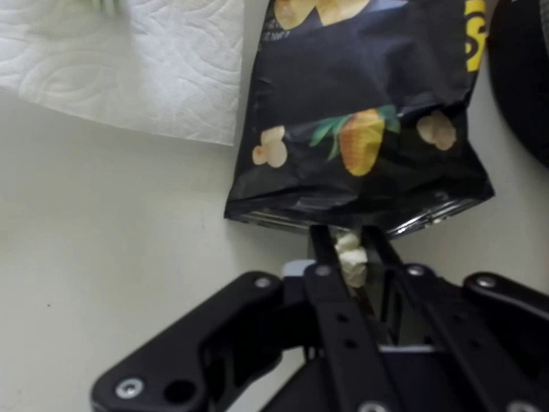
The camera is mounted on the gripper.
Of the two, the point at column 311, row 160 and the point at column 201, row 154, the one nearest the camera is the point at column 311, row 160.
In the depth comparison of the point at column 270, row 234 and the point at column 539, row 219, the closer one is the point at column 270, row 234.
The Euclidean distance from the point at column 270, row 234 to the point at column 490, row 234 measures 129 mm.
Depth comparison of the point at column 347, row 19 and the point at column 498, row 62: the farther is the point at column 498, row 62.
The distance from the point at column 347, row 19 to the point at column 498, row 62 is 120 mm.
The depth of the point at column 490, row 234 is 236 mm.
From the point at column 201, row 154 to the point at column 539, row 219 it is 200 mm.
